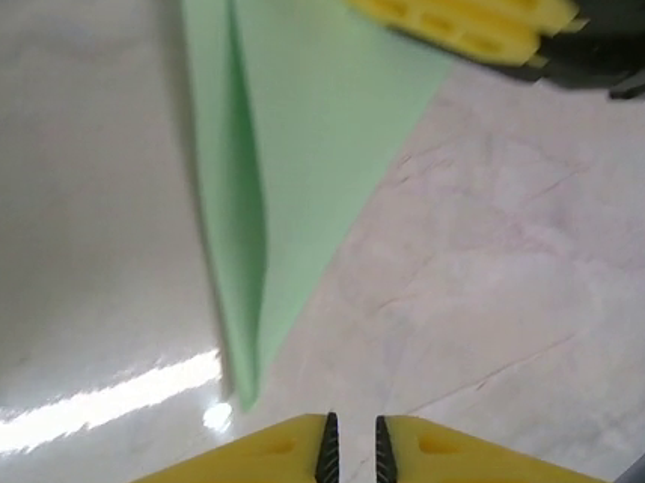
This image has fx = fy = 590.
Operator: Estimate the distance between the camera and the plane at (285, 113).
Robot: 13.8 cm
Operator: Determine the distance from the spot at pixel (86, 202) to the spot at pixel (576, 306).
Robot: 19.9 cm
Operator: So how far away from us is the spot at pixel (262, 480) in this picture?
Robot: 7.1 cm
